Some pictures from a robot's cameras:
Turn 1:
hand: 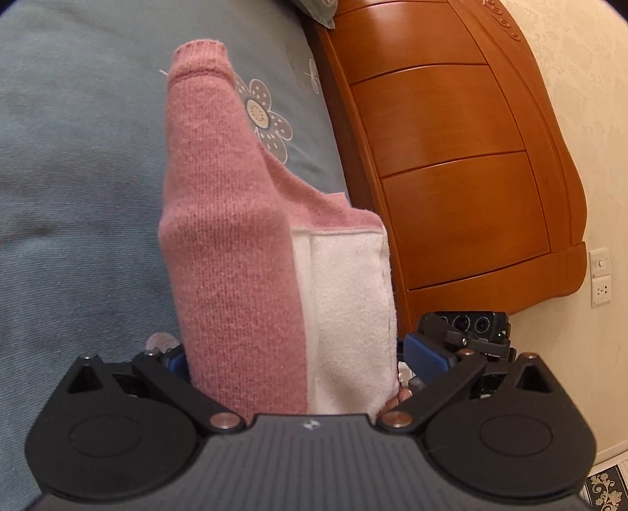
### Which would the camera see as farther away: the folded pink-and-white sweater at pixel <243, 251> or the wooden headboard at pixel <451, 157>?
the wooden headboard

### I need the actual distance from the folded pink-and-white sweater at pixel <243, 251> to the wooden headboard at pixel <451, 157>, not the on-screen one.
629 mm

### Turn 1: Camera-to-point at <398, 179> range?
605 mm

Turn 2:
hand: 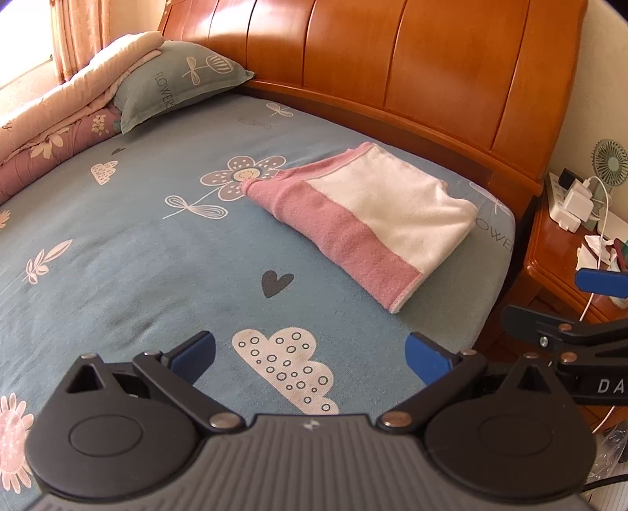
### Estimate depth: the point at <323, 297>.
328 mm

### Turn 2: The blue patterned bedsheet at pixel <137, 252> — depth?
365 mm

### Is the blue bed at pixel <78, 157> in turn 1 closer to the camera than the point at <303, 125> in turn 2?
yes

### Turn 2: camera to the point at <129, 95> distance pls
613 mm

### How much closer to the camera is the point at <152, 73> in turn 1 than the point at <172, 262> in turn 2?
160 mm

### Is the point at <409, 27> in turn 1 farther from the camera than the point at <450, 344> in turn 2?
yes

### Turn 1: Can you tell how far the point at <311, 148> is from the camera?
491 mm

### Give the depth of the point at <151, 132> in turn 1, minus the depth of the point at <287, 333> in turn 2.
-102 mm

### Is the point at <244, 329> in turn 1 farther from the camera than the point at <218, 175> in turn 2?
no

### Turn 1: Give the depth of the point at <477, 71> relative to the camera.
541 mm

